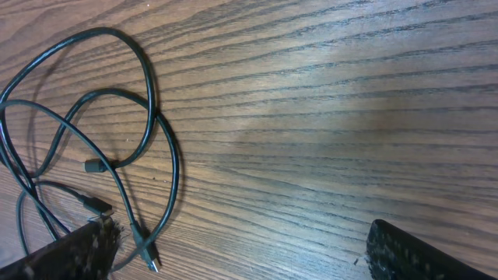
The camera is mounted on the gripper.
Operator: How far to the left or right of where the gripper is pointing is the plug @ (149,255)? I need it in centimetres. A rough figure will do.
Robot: Left: 8 centimetres
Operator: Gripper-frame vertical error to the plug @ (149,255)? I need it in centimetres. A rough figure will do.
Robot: Down: 11 centimetres
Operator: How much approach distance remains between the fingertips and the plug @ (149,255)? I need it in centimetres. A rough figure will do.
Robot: 8 centimetres
